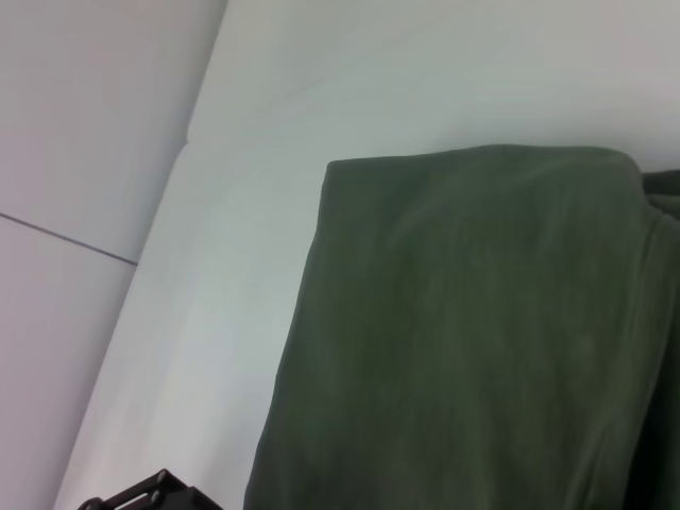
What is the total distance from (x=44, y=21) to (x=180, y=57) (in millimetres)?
169

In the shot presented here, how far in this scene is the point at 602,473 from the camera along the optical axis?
24.1cm

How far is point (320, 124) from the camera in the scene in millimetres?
535

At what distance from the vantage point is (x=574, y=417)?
258mm

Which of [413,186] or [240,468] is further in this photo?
[240,468]

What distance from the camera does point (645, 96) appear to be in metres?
0.292

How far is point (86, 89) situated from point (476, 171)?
60.3 cm

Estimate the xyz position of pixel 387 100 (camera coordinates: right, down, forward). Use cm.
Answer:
(3.0, -11.4, 46.5)

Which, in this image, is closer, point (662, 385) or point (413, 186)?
point (662, 385)

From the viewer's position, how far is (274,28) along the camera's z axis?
2.293 ft

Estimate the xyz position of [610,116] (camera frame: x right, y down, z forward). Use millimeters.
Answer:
(123, -66, 303)

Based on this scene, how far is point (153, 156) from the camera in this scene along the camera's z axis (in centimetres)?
83.8

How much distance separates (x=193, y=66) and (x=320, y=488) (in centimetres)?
67.5

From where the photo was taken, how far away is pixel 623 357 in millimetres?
250

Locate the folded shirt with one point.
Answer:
(458,340)

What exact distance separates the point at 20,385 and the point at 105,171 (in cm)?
26.9

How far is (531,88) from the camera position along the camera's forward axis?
13.82 inches

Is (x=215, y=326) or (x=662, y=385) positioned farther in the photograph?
(x=215, y=326)
